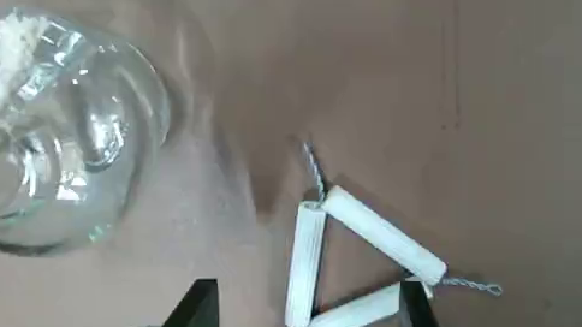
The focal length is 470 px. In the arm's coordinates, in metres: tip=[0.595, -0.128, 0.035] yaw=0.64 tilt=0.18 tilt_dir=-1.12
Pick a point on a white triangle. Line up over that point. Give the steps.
White triangle: at (382, 236)
Going straight down, the gripper lands at: (318, 249)
Error right in the picture ≈ 0.025 m
Error up in the picture ≈ 0.006 m
Picture right, in the arm's axes = (cos(yaw), sin(yaw)) = (cos(0.64), sin(0.64)) = (0.802, 0.597)
Picture up, in the arm's axes = (-sin(yaw), cos(yaw)) = (-0.597, 0.802)
Move = error right × picture right + error up × picture up = 0.025 × (0.802, 0.597) + 0.006 × (-0.597, 0.802) = (0.016, 0.020) m
Target = tip + move = (0.595, -0.128) + (0.016, 0.020) = (0.611, -0.108) m
Length of the move = √(0.016² + 0.020²) = 0.026 m
Already lined up (within 0.02 m)? 0.026 ≥ 0.02, so no
